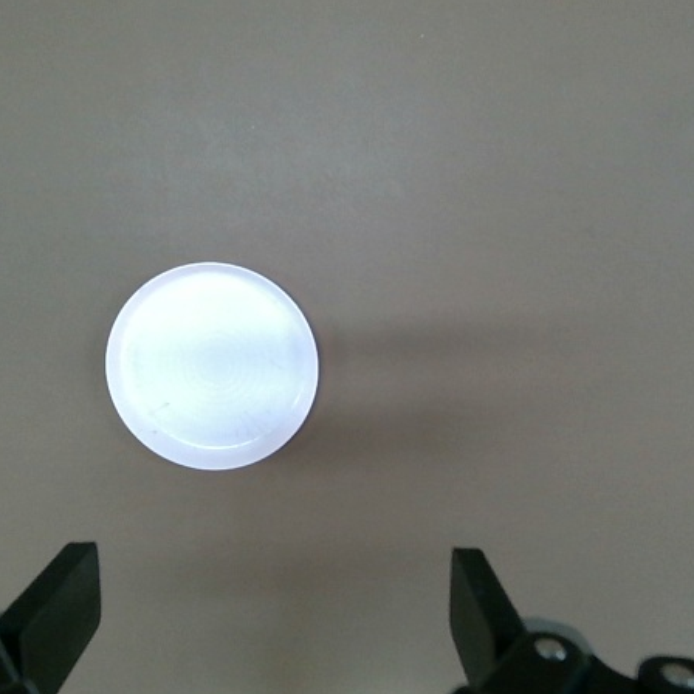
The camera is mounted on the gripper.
Looking at the picture, what's the actual width of the round white plate at (x=214, y=367), in centimetres? Roughly is fine.
=> 19 cm wide.
From the camera, how far is the round white plate at (x=214, y=367), in centimetres? Roughly is fine.
=> The round white plate at (x=214, y=367) sits about 54 cm away.
